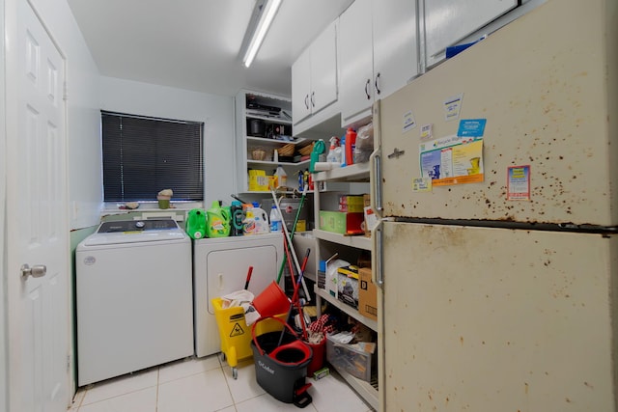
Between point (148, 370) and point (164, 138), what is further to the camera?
point (164, 138)

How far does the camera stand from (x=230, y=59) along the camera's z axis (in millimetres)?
2586

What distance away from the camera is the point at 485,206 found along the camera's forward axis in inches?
29.8

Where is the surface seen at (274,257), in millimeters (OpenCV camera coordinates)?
(-308, 460, 2340)

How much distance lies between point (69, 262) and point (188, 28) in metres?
1.93

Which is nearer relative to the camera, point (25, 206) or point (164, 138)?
point (25, 206)

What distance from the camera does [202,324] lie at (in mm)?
2010

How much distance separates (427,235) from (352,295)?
2.72 ft

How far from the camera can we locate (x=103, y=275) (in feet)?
5.63

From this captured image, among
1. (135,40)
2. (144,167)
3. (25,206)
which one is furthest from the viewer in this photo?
(144,167)

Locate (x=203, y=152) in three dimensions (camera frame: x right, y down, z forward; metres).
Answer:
(-1.38, -0.69, 3.40)

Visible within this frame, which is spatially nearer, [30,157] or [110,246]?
[30,157]

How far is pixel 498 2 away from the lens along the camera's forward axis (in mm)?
1068

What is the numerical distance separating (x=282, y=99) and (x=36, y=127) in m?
2.67

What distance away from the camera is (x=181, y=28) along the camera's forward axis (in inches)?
83.8

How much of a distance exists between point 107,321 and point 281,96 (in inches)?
116

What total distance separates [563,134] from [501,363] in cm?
61

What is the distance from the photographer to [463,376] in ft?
2.66

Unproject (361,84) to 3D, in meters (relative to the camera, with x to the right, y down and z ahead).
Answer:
(0.36, -0.84, 1.79)

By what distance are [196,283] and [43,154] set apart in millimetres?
1206

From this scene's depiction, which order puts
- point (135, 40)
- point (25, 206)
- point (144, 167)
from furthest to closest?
point (144, 167) → point (135, 40) → point (25, 206)

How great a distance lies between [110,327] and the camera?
173 centimetres

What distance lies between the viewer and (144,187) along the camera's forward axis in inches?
122
